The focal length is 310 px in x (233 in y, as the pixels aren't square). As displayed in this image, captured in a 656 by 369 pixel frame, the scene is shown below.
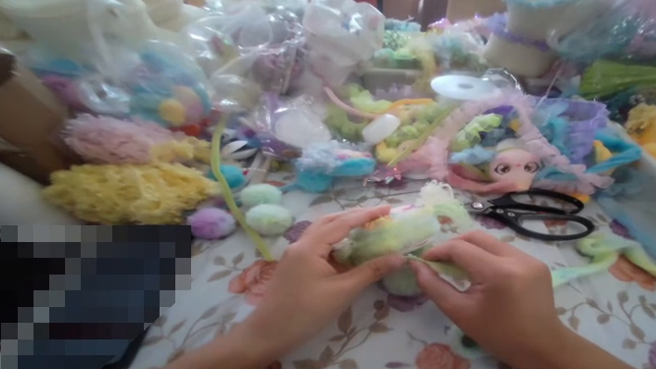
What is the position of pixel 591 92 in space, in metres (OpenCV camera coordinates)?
(0.371, -0.180, 0.399)

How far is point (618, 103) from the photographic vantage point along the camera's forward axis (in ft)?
1.248

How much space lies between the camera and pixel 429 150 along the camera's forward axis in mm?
351

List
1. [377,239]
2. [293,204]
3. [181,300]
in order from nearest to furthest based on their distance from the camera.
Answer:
[377,239], [181,300], [293,204]

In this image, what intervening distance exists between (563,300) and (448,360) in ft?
0.402

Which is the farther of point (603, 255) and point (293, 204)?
point (293, 204)

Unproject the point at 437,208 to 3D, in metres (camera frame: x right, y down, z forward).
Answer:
(0.094, 0.026, 0.256)

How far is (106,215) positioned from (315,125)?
0.818ft

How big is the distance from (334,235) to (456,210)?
123mm

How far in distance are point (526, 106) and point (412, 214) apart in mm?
260

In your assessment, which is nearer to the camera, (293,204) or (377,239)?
(377,239)

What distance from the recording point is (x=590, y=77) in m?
0.401

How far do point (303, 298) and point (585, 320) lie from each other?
9.02 inches

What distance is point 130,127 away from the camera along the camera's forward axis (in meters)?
0.350

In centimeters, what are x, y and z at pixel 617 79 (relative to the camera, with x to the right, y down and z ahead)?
(38.6, -19.5, 37.3)

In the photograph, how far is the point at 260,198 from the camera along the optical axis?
1.129 ft

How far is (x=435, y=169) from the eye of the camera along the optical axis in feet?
1.115

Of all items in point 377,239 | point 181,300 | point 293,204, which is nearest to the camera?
point 377,239

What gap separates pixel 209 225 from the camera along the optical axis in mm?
316

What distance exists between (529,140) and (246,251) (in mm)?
339

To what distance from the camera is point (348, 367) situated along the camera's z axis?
0.645ft

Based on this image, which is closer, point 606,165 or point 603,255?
point 603,255

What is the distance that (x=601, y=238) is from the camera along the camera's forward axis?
0.248 meters
